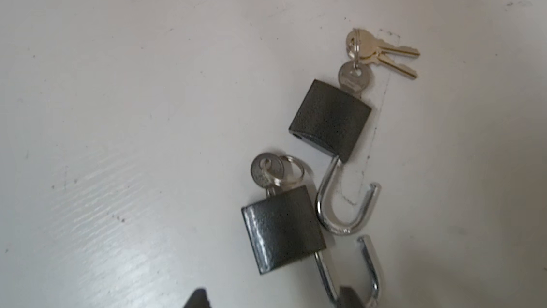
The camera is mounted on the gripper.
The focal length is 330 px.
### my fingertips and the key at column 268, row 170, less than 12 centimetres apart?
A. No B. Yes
B

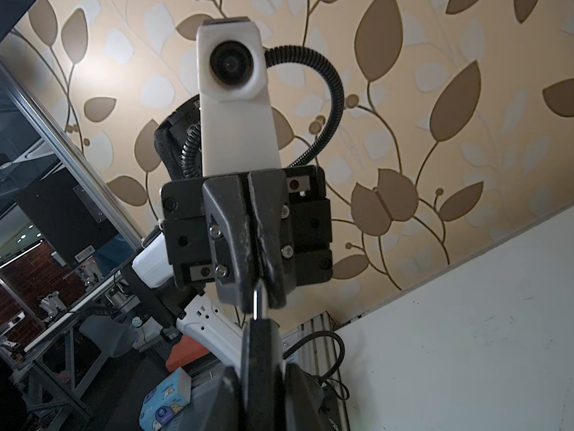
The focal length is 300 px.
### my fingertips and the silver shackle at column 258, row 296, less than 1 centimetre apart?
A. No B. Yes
A

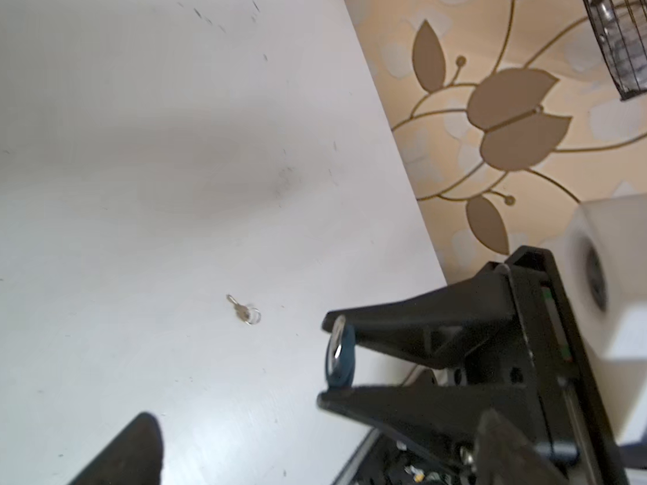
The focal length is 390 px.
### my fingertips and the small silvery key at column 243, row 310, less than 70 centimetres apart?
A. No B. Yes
B

